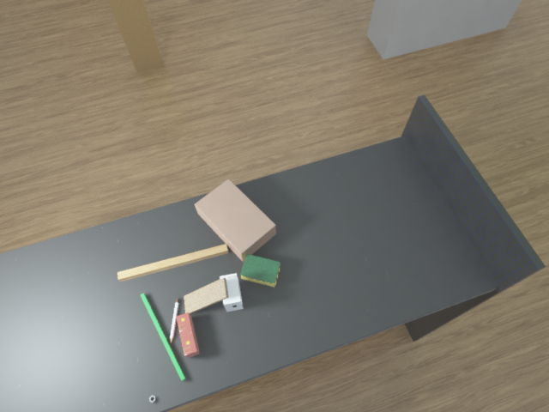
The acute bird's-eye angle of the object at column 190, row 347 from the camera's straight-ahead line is 18 deg.
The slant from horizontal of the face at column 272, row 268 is 0 deg.
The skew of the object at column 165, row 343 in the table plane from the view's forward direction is 32 deg.
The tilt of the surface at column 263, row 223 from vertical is 90 deg.
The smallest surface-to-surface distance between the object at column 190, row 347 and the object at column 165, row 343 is 2.4 cm.
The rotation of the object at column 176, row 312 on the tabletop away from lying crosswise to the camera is 88 deg.
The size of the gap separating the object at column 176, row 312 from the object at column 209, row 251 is 8.7 cm.
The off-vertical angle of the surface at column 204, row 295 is 54 deg.
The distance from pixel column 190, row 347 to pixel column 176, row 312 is 10.5 cm.
